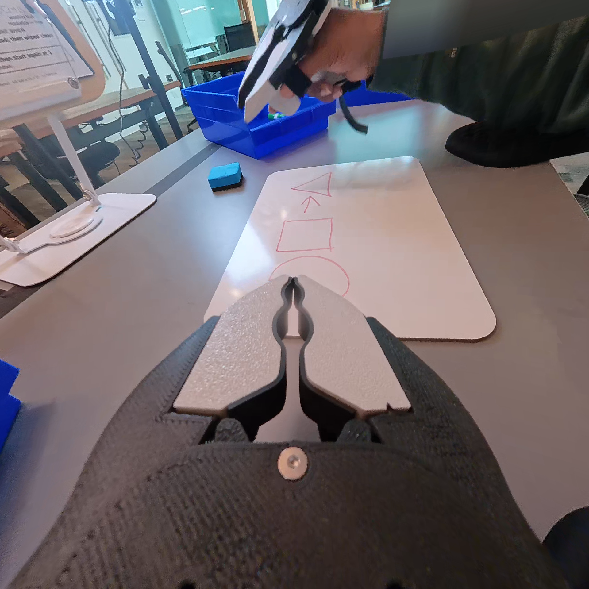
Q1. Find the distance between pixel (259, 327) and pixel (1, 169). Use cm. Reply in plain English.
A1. Just about 392.7 cm.

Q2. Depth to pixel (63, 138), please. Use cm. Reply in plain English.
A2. The camera is 35.7 cm from pixel (63, 138).

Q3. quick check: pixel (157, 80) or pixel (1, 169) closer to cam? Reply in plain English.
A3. Closer: pixel (157, 80)

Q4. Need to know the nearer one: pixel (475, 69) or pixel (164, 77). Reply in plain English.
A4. Going with pixel (475, 69).

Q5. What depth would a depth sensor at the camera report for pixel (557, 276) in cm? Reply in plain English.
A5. Close to 19.4 cm.

